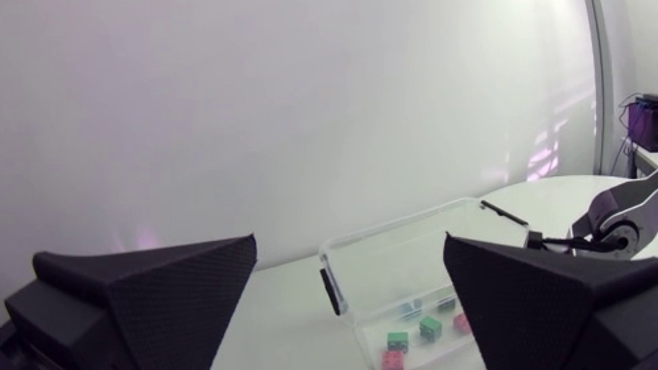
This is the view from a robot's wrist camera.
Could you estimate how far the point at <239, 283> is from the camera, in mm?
The camera is 93 millimetres from the point at <239, 283>.
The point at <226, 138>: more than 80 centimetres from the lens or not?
no
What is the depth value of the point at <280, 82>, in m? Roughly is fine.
About 0.63 metres from the camera.
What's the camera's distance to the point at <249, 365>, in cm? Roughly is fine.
Close to 44 centimetres.
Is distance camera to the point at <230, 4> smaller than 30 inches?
yes
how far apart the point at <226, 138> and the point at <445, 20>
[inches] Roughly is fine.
Approximately 25 inches.
